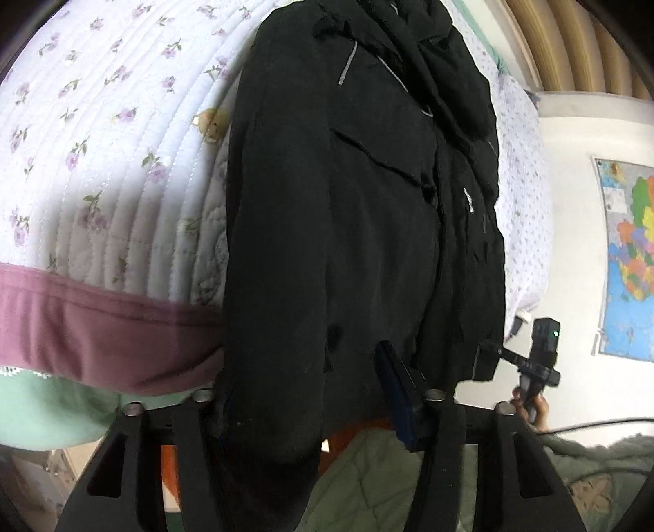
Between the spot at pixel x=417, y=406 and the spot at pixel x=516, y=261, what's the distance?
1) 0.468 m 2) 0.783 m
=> 2
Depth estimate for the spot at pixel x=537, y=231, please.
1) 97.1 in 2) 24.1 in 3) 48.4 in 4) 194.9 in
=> 2
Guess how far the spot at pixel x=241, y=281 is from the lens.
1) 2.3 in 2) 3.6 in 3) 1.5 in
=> 2
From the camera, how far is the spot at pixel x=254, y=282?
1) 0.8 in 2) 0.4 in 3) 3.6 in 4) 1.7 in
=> 3
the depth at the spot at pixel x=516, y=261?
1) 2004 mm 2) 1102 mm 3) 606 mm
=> 3
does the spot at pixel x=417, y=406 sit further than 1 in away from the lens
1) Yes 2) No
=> 1
